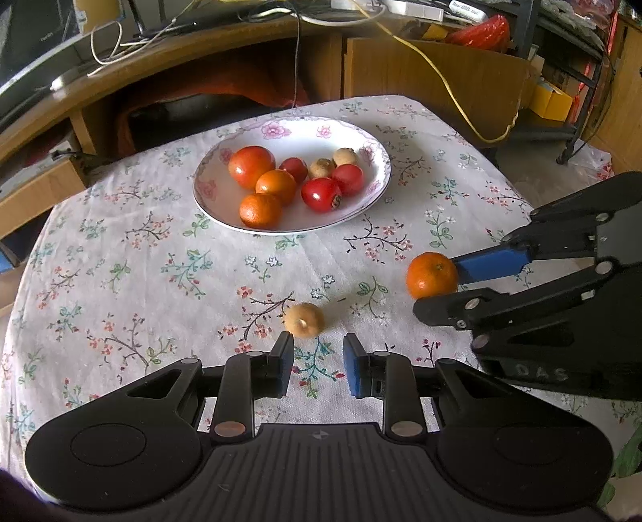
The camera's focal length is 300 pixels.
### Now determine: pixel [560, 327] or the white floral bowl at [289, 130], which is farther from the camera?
The white floral bowl at [289, 130].

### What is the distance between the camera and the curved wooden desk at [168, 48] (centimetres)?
27.4 centimetres.

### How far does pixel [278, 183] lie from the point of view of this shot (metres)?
0.245 metres.

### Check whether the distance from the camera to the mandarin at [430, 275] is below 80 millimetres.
No.

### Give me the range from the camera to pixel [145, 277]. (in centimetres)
22.9 centimetres.

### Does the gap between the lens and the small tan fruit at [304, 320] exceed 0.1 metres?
Yes.

